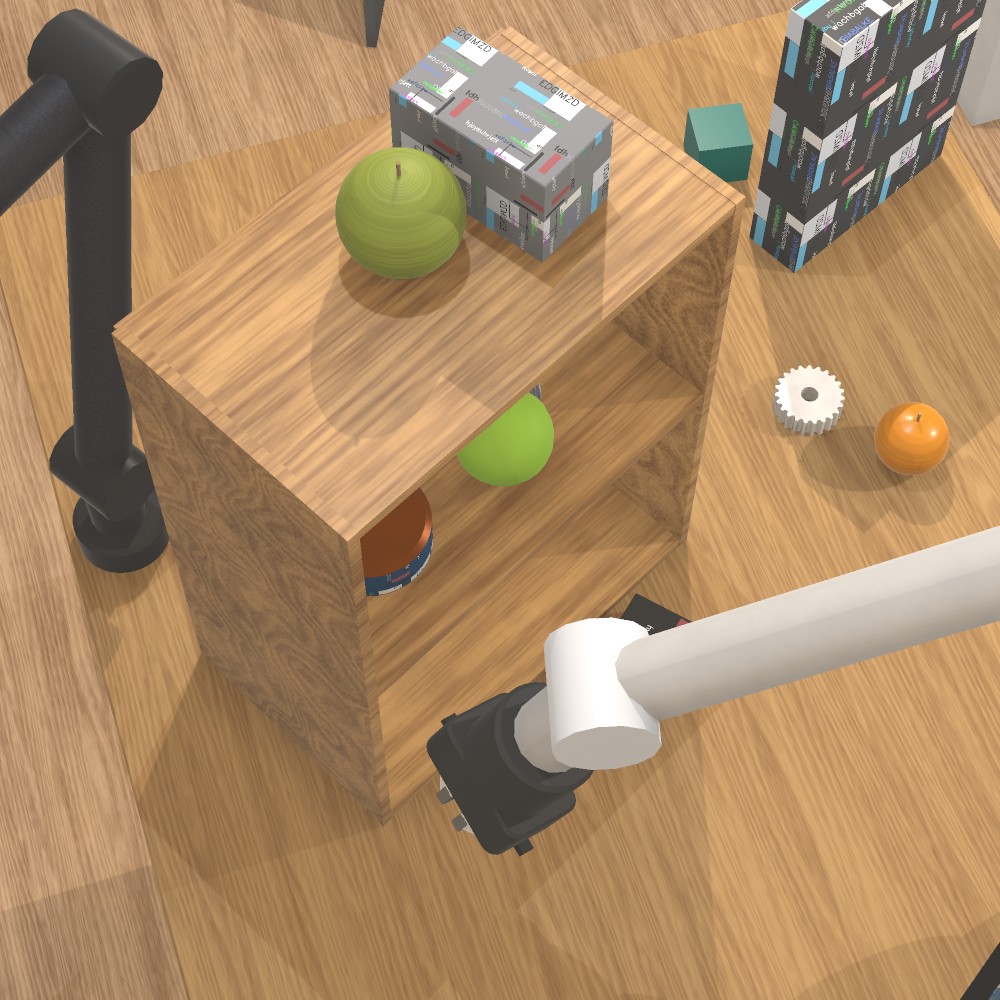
Question: What distance is the gear at (803, 409) from the camera at?
a) 292 cm b) 54 cm c) 95 cm d) 167 cm
Answer: d

Question: Which one's nearer, the cube at (720, 140) or the box at (505, 140)?
a) the box b) the cube
Answer: a

Question: Is the camera closer to pixel (443, 162) than to pixel (35, 980)?
a) No b) Yes
Answer: b

Question: Quick one: depth of pixel (529, 680)?
a) 249 cm b) 97 cm c) 155 cm d) 60 cm
Answer: c

Question: Compute the depth of pixel (502, 512) in camera coordinates.
a) 138 cm b) 67 cm
Answer: a

